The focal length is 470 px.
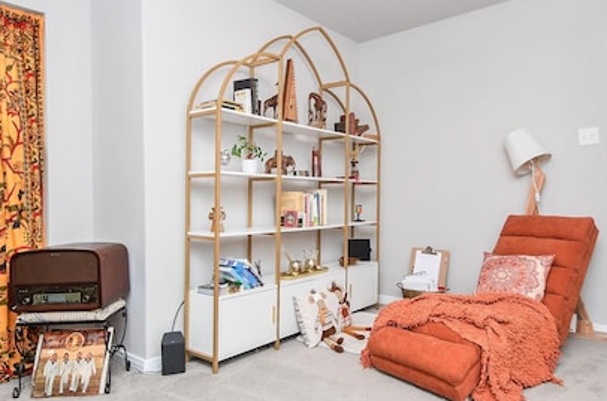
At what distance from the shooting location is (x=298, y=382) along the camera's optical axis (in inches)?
97.0

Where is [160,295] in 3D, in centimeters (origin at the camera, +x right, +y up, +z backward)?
(-83, -55, -273)

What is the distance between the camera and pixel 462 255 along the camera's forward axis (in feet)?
12.3

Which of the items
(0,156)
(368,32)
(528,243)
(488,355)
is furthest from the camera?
(368,32)

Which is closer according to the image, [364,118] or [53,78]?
[53,78]

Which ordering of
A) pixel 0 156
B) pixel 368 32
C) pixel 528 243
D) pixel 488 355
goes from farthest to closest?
pixel 368 32
pixel 528 243
pixel 0 156
pixel 488 355

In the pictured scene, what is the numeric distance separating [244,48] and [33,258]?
1.87 m

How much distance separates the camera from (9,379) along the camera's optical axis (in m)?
2.56

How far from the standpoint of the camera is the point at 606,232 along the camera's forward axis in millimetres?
3142

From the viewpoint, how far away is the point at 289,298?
3.10 metres

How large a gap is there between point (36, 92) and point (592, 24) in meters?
3.64

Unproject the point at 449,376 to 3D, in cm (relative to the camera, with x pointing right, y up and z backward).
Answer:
(68, -81, -214)

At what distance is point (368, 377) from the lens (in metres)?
2.50

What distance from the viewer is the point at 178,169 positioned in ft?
9.30

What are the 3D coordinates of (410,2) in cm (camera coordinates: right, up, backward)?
(82, 151, -352)

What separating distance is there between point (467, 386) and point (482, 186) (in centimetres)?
193

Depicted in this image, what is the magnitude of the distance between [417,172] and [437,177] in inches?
7.2

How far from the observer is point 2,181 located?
8.54ft

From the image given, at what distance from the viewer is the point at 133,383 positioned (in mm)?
2492

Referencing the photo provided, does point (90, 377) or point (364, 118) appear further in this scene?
point (364, 118)

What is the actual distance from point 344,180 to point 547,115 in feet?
5.14

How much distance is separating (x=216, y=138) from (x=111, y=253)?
0.87m

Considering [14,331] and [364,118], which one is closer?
[14,331]
